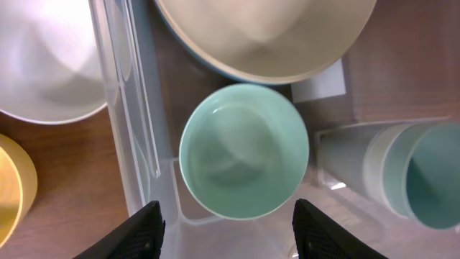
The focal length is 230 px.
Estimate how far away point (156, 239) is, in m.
0.087
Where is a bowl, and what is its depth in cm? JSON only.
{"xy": [269, 40], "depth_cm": 23.9}
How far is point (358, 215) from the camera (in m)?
0.305
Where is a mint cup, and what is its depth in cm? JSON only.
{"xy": [422, 161], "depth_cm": 21.2}
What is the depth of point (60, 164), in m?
0.223
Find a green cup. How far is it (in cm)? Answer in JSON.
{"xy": [243, 150], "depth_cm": 25.3}
